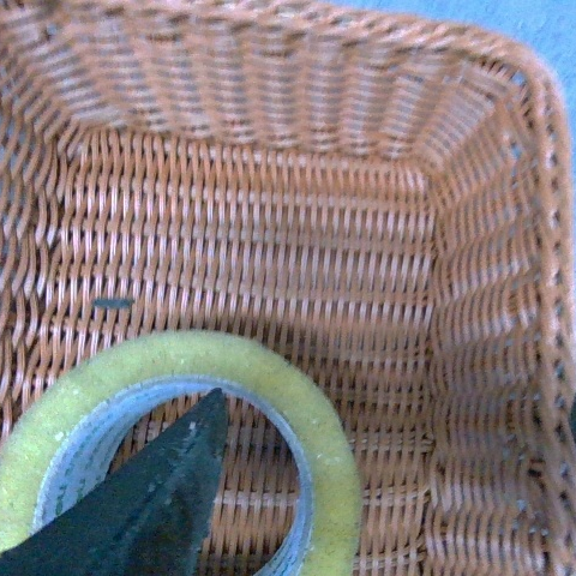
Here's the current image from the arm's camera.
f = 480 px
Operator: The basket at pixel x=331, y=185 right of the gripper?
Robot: no
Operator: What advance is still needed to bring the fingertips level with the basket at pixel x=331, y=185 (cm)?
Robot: 14.8 centimeters
